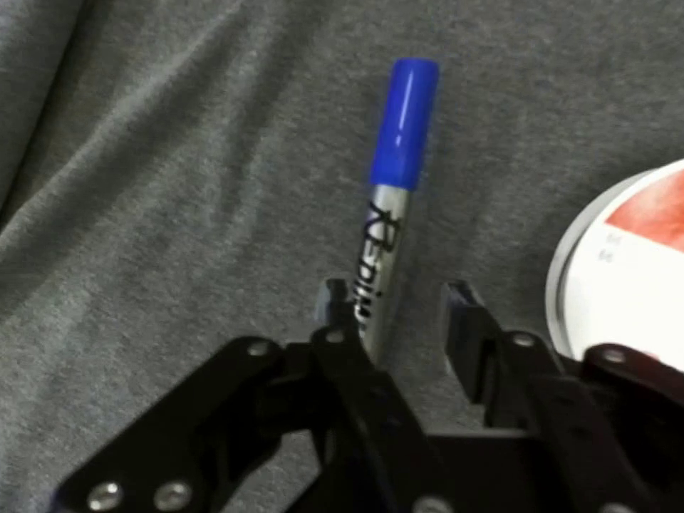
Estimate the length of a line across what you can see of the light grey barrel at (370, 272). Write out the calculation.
True span ≈ 1.4 cm
Endpoints: (356, 270), (393, 276)
Span in the image = √((393 − 356)² + (276 − 270)²) = 37 px
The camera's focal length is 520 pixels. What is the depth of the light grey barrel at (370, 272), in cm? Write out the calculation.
Distance from the camera = focal length × true span ÷ span in the image = 520 × 1.4 ÷ 37 = 19.7 cm
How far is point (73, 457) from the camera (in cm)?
24.3
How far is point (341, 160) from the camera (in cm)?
21.8
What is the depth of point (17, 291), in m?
0.24
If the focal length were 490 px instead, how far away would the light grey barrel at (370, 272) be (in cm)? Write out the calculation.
Distance from the camera = focal length × true span ÷ span in the image = 490 × 1.4 ÷ 37 = 18.5 cm
